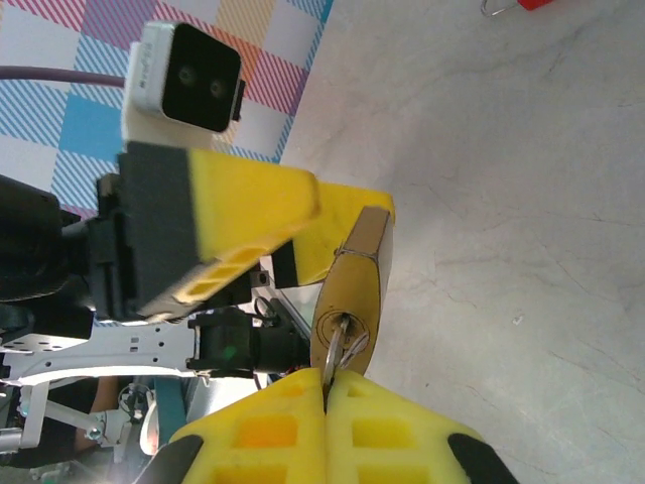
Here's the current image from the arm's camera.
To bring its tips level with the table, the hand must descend 0.246 metres.
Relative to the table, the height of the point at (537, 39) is 0.000 metres.
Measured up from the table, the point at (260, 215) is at 0.255 metres.
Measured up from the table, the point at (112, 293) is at 0.283 metres.
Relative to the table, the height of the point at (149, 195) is 0.282 metres.
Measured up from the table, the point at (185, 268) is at 0.271 metres.
